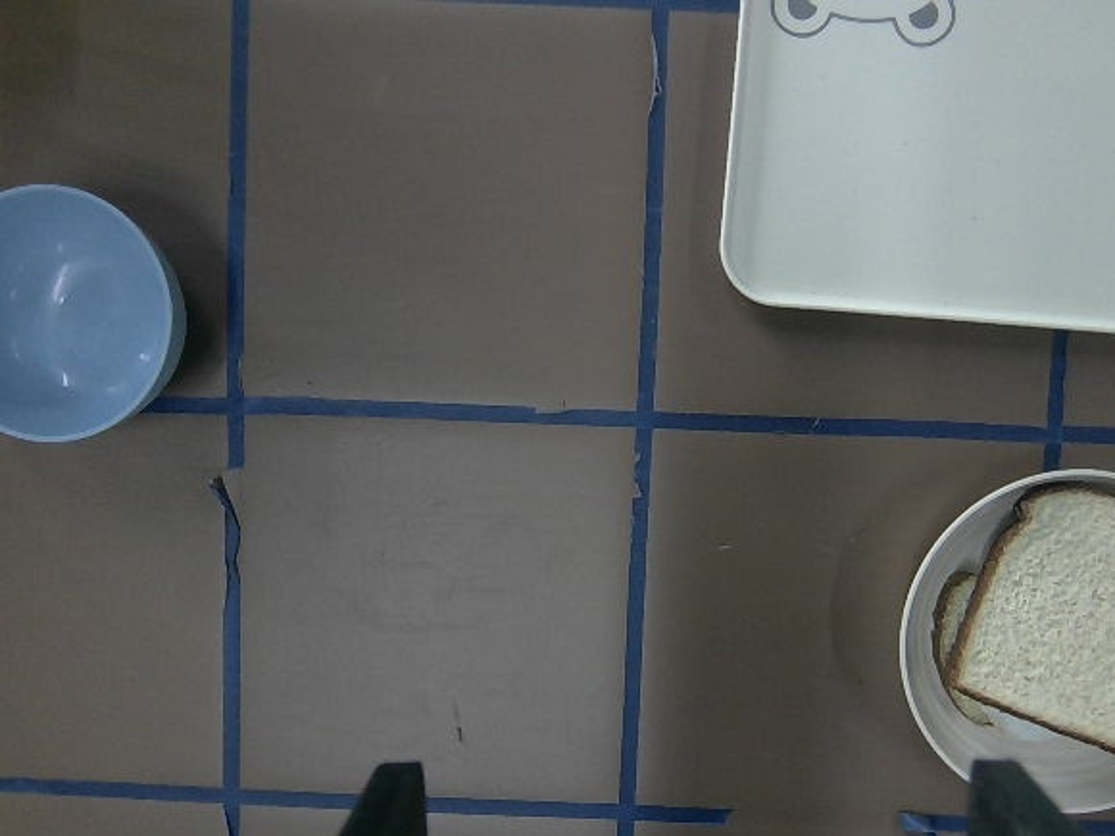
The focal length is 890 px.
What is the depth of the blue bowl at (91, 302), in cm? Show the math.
Real size ≈ 12.7 cm
Opposite edges: (93, 196), (93, 433)
Size in the image = 433 − 196 = 237 px
Distance from the camera = focal length × real size / size in the image = 890 × 12.7 / 237 = 47.7 cm
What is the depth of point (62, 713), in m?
0.54
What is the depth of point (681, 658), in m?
0.53
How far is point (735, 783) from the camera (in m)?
0.54
